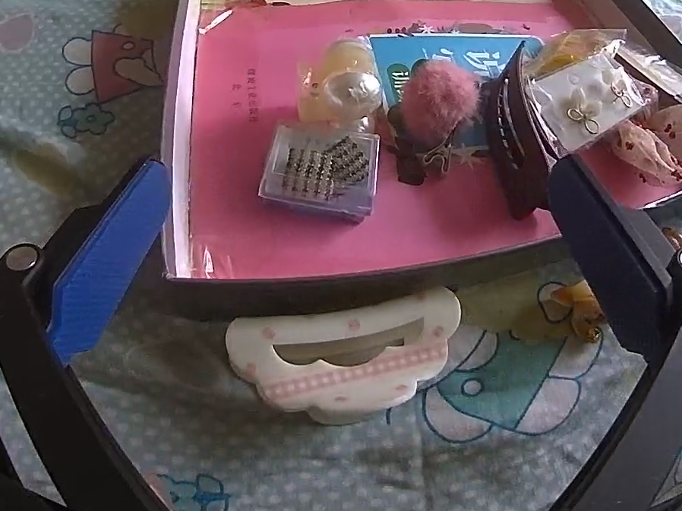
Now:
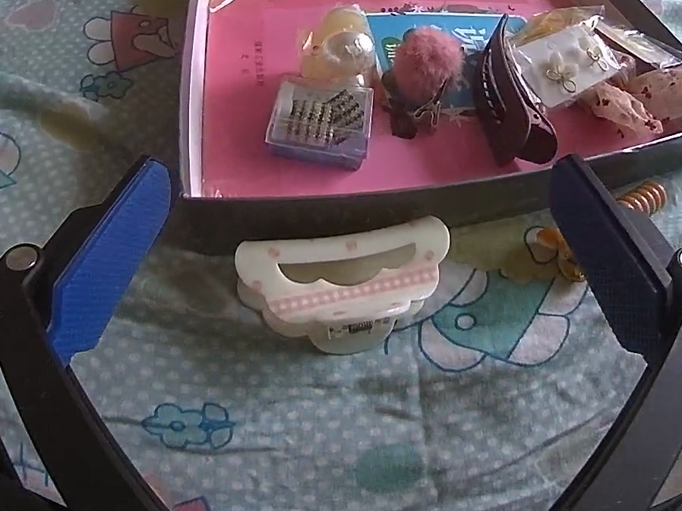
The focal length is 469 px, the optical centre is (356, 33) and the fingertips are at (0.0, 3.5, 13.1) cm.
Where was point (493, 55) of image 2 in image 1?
[509, 88]
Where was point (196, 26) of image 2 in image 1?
[183, 49]
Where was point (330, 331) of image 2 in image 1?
[330, 414]
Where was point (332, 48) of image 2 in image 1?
[334, 90]
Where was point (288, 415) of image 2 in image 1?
[285, 487]
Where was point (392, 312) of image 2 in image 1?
[397, 400]
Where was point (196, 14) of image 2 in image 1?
[183, 34]
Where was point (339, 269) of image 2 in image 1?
[340, 349]
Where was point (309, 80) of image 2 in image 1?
[308, 124]
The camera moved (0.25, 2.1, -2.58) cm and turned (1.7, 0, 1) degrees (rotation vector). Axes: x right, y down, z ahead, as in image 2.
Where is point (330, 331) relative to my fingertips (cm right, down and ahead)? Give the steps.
In image 1: (330, 414)
Lens distortion: too large to triangulate
Depth ≈ 13.2 cm
Right of the camera ≈ -0.8 cm
Down from the camera ≈ 9.9 cm
Offset = (right, down, depth) - fingertips = (-0.8, 9.9, 13.2) - (0.0, 3.5, 13.1) = (-0.8, 6.4, 0.1) cm
Would closing now pinch that exact spot? no
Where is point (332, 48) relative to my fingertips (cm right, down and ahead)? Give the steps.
In image 1: (334, 90)
Lens distortion: small
With the camera's turn undone = (334, 90) rotated by (-1.7, 0, -1) degrees = (335, 105)
Shift in y = 105 - 48 = 57 px
Pixels from centre = 105 - 33 = 72 px
Depth = (focal length × move down - pixels from centre × move ahead) / shift = (469 × 2.1 - 72 × (-2.58)) / 57 = (984.9 - (-185.76)) / 57 = 1170.66 / 57 = 20.5 cm
Right of the camera = (x - centre x) × depth / focal length = (332 - 356) × 20.5 / 469 = -1.0 cm
Down from the camera = (y - centre y) × depth / focal length = (48 - 33) × 20.5 / 469 = 0.7 cm
Offset = (right, down, depth) - fingertips = (-1.0, 0.7, 20.5) - (0.0, 3.5, 13.1) = (-1.0, -2.8, 7.4) cm
Would closing now pinch that exact spot? no
